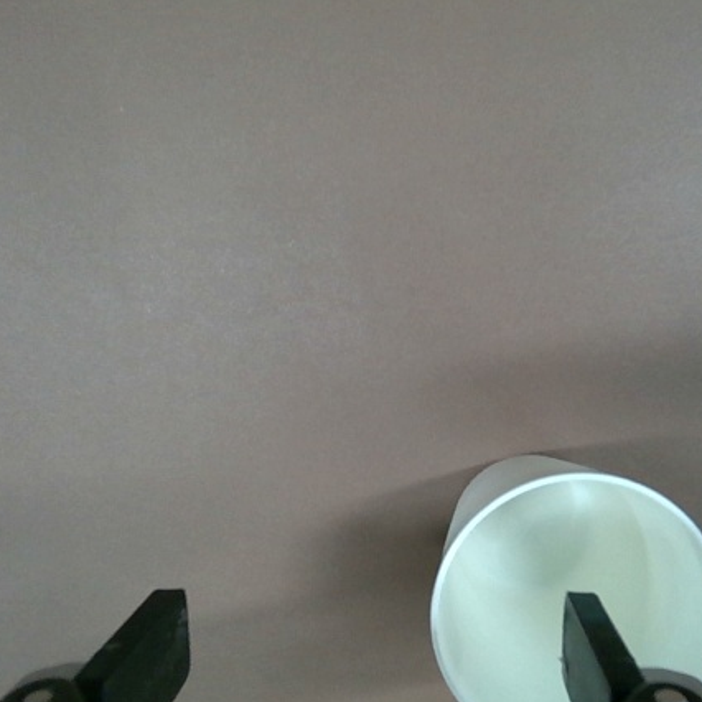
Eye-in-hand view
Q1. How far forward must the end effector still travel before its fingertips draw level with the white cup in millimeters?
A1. About 82 mm

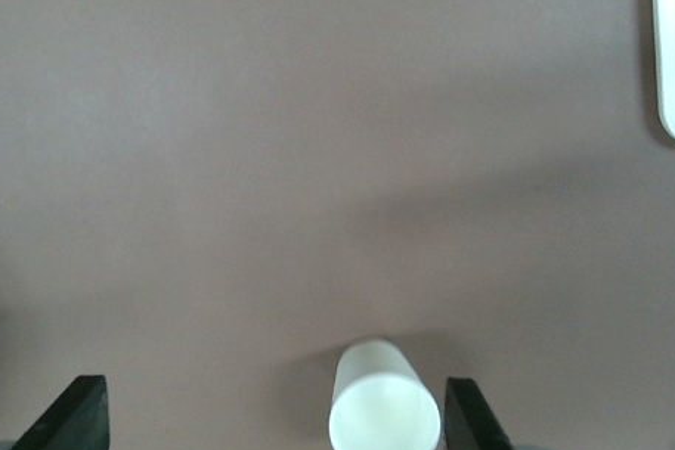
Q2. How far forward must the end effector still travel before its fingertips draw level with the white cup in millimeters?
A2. About 222 mm

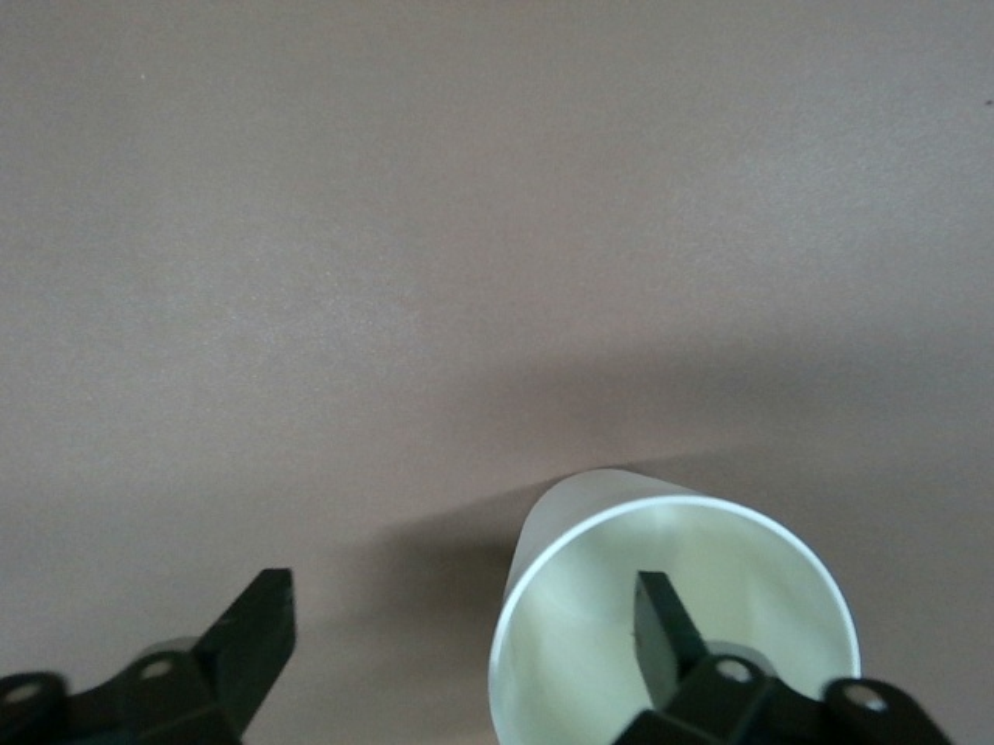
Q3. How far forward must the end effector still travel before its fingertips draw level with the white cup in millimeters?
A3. About 10 mm

